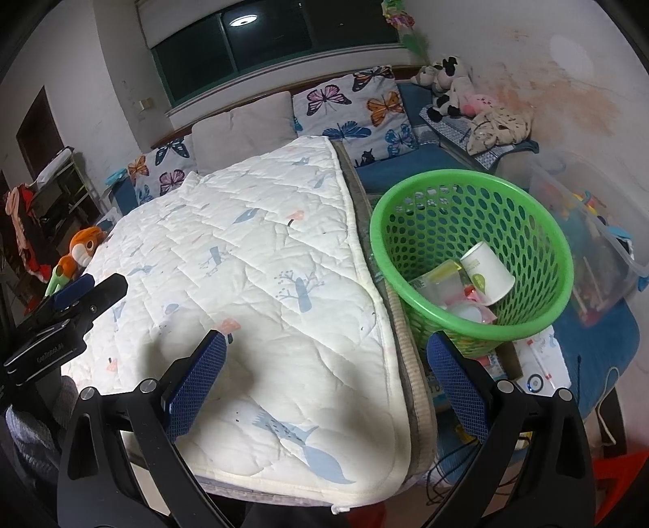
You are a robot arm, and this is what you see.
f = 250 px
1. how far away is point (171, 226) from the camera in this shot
About 46.5 centimetres from the camera.
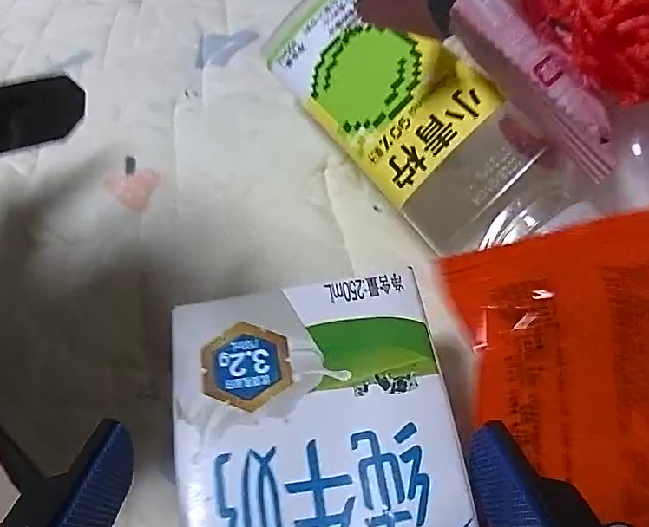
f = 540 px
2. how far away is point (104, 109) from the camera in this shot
About 26.4 centimetres from the camera.
